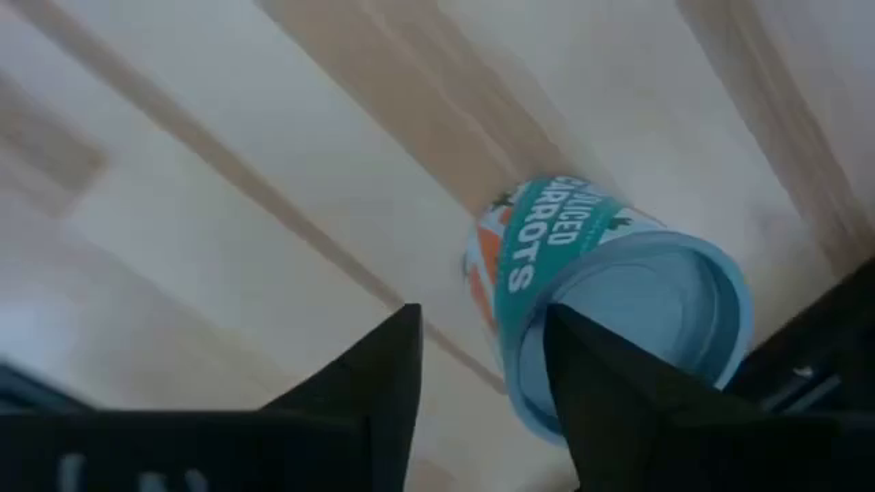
How far left/right must the TCP travel to sit in line with the can at column 566, row 248? Maybe 1.8 cm to the right.
How much higher or lower than the tool line is the can at column 566, row 248, as seen by the wrist camera? 2.1 cm up in the tool frame.
